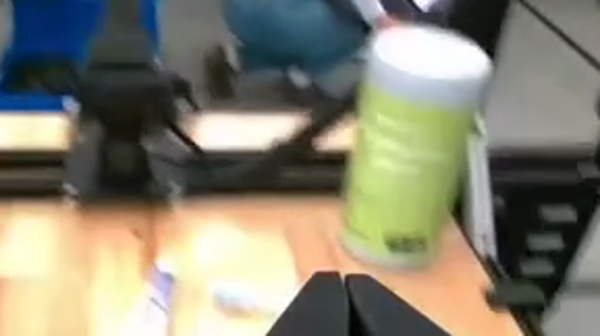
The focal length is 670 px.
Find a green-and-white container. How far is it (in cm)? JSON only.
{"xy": [428, 65], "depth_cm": 56.2}
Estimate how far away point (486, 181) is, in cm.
71.3
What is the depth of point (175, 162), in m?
0.740
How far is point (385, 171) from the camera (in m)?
0.606
